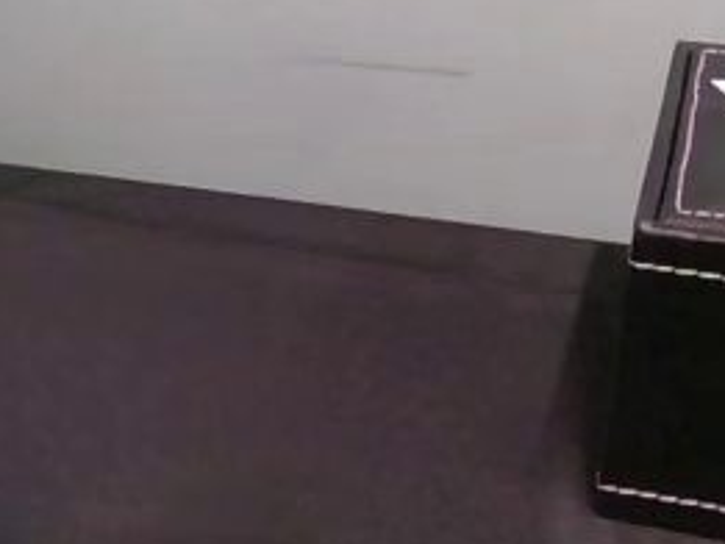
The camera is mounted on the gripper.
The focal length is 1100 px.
Could you estimate how far the spot at pixel (462, 101) is from the camera?
A: 703 mm
B: 331 mm
A
Tell me how far into the scene the spot at pixel (395, 512) sits, measured from the camera.
A: 1120 mm
B: 593 mm
C: 314 mm
C
Is the spot at pixel (334, 451) or the spot at pixel (306, 109) the nearer one?
A: the spot at pixel (306, 109)
B: the spot at pixel (334, 451)
B
How far into the scene is the spot at pixel (712, 129), counting from the camera?
A: 299 mm
B: 156 mm
A
